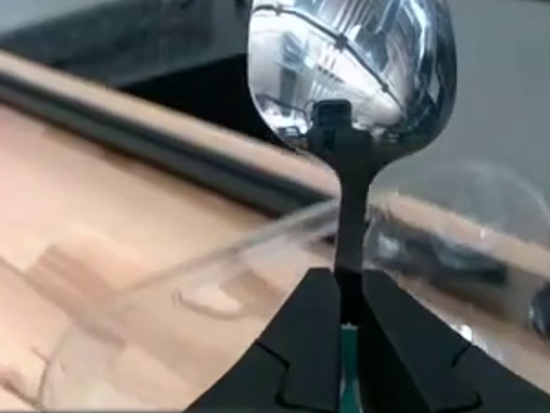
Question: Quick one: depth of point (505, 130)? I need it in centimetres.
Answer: approximately 135.1 centimetres

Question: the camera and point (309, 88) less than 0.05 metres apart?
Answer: no

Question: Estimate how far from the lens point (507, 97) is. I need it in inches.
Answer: approximately 55.6 inches

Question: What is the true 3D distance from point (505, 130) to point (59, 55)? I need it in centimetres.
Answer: approximately 96.6 centimetres

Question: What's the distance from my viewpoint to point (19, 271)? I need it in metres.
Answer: approximately 0.363 metres

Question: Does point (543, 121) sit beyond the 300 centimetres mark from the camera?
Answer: no

